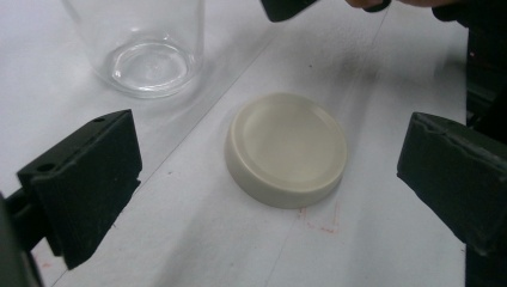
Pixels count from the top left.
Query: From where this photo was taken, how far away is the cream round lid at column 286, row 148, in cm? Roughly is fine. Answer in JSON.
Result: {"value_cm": 17}
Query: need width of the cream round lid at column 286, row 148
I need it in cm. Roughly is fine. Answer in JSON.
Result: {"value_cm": 8}
